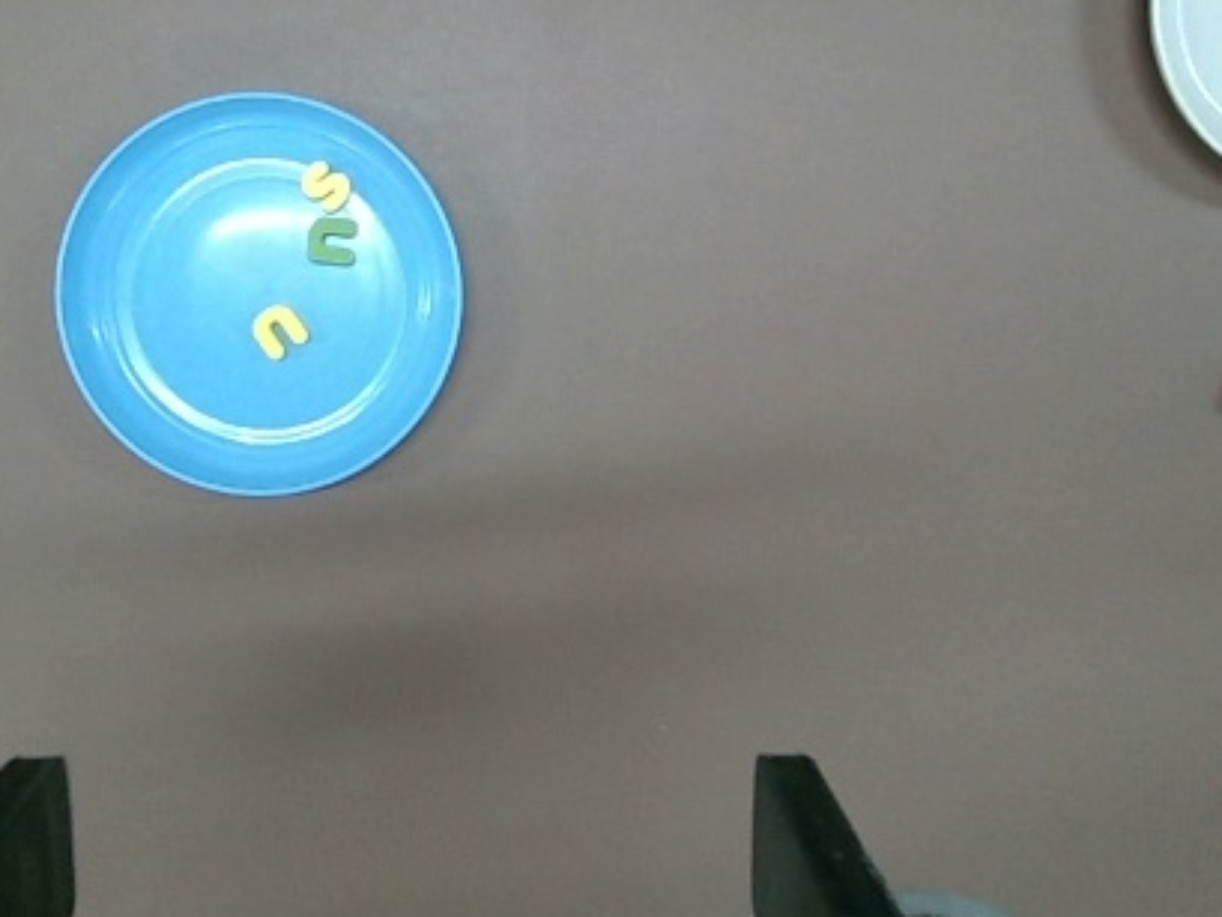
Question: how wide would u say the blue plate is
Use cm.
Answer: The physical width of the blue plate comes out to 19.8 centimeters.

Question: How far into the scene is the blue plate, counting from the camera in cm?
Answer: The depth at the blue plate is 58.4 centimeters.

